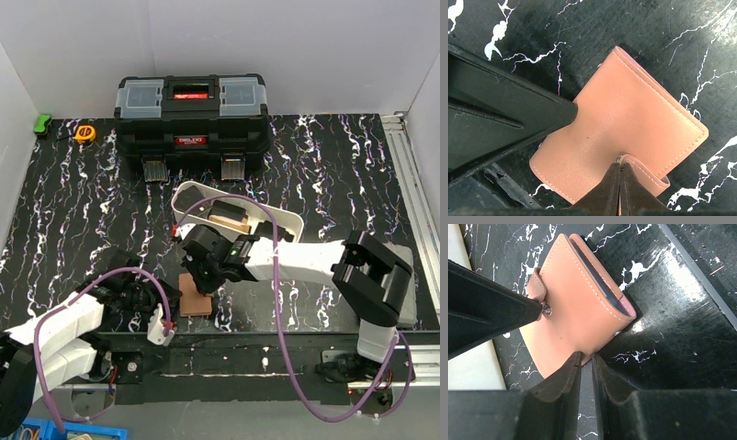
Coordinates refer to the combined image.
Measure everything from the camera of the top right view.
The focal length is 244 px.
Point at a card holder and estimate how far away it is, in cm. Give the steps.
Position in the image: (626, 120)
Edges: (577, 111), (670, 184)
Size in pixels = sqrt((670 - 577)^2 + (184 - 111)^2) = 118 px
Physical size ≈ 7.8 cm
Distance = focal length * physical size / size in pixels = 244 * 7.8 / 118 = 16.1 cm
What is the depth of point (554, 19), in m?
0.151
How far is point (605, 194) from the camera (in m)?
0.094
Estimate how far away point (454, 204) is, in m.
0.236
